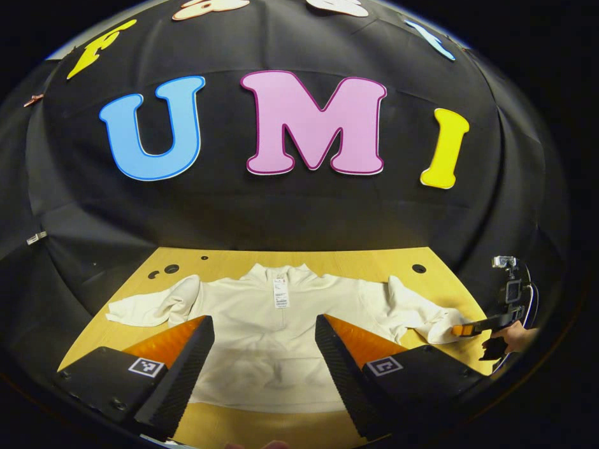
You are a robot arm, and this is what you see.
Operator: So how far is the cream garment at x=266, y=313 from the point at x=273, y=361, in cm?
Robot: 16.0
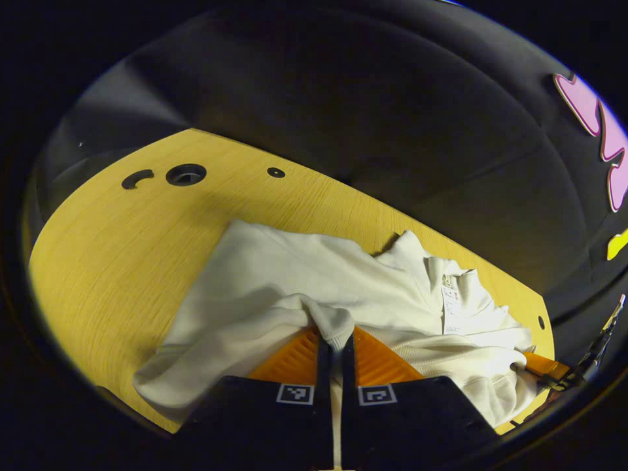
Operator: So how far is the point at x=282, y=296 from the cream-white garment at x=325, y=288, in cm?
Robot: 3.9
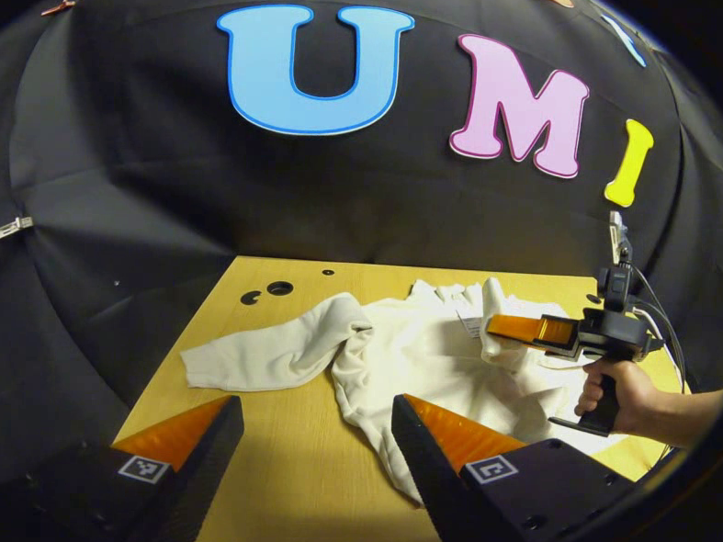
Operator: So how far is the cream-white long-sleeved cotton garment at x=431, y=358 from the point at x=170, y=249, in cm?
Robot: 63.0
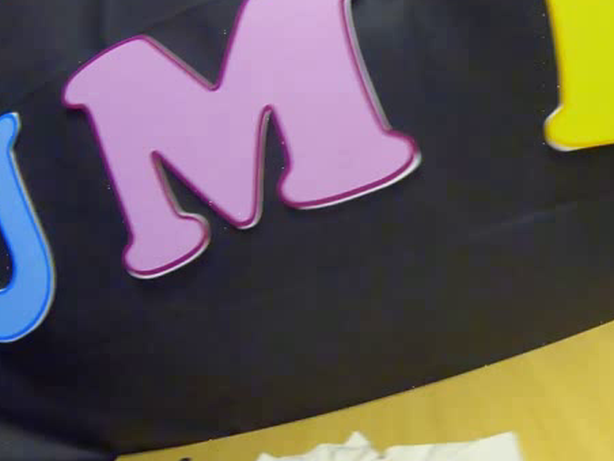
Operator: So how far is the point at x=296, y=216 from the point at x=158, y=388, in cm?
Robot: 35.9
